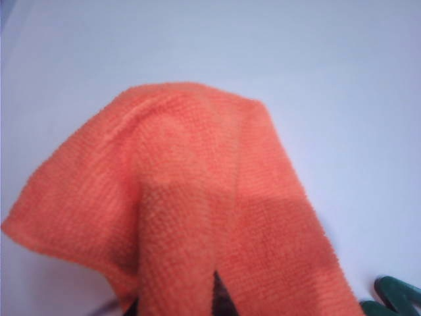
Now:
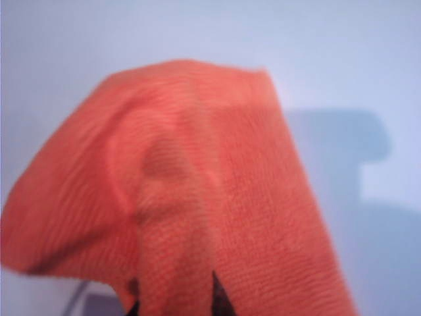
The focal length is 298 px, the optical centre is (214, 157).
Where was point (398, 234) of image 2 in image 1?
out of view
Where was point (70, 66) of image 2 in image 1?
out of view
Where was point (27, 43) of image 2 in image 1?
out of view
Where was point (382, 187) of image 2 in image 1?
out of view
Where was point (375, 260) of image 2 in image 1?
out of view
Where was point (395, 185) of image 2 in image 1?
out of view
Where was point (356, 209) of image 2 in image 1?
out of view
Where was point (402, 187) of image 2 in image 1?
out of view
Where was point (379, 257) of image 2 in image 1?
out of view
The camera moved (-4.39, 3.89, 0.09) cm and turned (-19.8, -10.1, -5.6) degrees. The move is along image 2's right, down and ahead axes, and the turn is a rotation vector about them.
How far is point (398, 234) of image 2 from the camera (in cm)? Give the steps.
Same point in image 1: out of view, so can't triangulate
Estimated depth ~ 12.7 cm
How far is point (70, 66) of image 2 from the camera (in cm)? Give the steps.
Same point in image 1: out of view, so can't triangulate
Estimated depth ~ 18.9 cm
